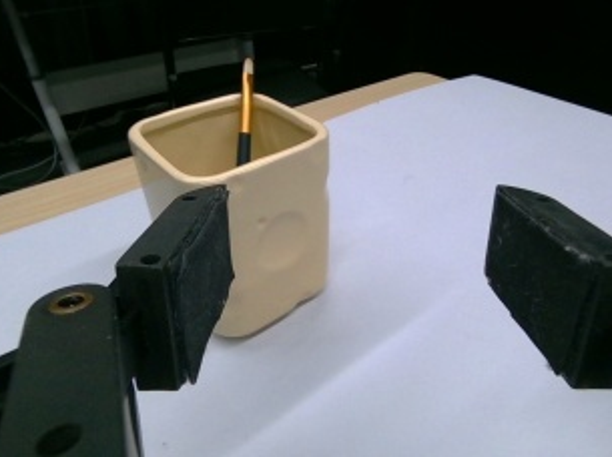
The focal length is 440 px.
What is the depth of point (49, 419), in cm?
4.9
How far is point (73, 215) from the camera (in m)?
0.346
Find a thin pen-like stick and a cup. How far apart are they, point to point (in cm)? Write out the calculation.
Thin pen-like stick: at (243, 147), depth ≈ 24.6 cm
Cup: at (185, 139), depth ≈ 24.5 cm
Gap in the image plane ≈ 3.3 cm
Depth gap = 24.6 - 24.5 = 0.1 cm
Distance = √(gap in the image plane² + depth gap²) = √(3.3² + 0.1²) = 3.3 cm
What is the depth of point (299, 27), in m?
1.050
